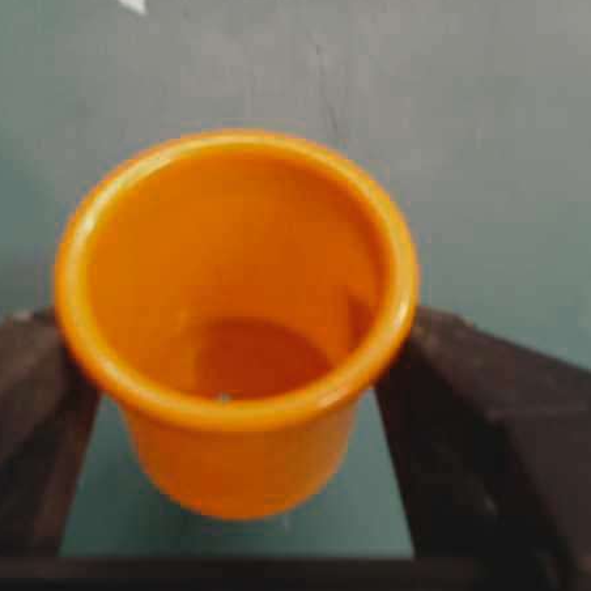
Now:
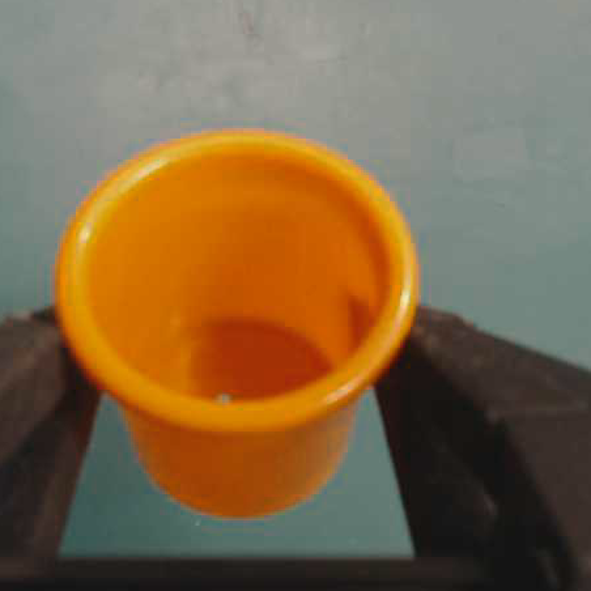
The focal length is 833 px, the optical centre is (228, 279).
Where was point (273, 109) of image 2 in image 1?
hidden
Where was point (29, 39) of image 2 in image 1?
[60, 110]
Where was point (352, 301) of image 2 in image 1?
moved
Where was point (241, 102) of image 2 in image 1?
hidden
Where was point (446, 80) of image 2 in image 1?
[578, 186]
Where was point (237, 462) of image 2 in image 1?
moved
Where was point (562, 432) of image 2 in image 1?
on the gripper
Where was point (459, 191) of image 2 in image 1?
out of view
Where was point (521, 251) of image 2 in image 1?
out of view
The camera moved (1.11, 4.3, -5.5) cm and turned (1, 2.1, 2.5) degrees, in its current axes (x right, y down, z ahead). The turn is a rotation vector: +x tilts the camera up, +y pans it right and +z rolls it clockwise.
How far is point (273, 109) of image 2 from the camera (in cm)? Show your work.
In image 1: hidden, so can't triangulate
Estimated depth ≈ 28.1 cm
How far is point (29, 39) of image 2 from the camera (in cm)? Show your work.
In image 1: (60, 110)
Lens distortion: small
Without the rotation = (60, 110) rotated by (-1, -2.1, -2.5) degrees = (22, 132)
Shift in y = 132 - 39 = 93 px
Pixels from centre = 132 - 279 = -147 px
Depth = (focal length * move down - pixels from centre * move ahead) / shift = (833 * 4.3 - (-147) * (-5.5)) / 93 = (3581.9 - 808.5) / 93 = 2773.4 / 93 = 29.8 cm
